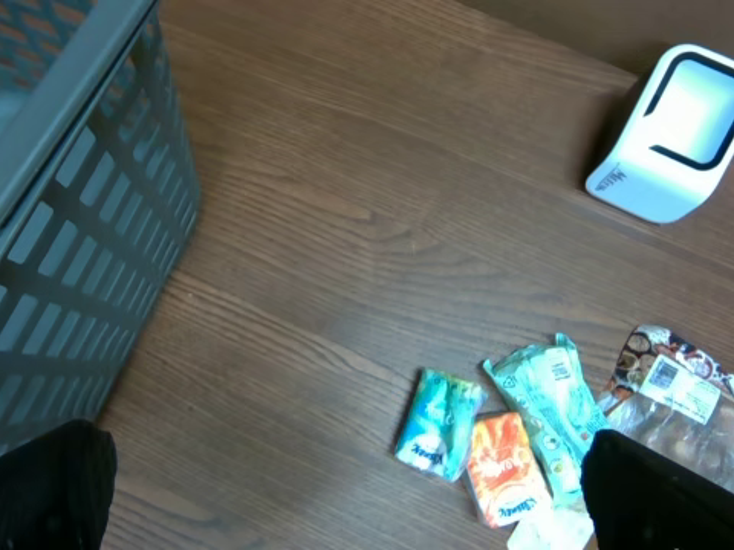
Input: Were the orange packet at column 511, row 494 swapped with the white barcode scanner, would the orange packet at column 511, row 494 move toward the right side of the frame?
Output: yes
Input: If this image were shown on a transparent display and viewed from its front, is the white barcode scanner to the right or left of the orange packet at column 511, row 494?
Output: right
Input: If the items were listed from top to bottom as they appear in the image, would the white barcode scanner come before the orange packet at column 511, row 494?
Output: yes
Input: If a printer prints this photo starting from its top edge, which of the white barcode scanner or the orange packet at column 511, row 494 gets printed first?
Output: the white barcode scanner
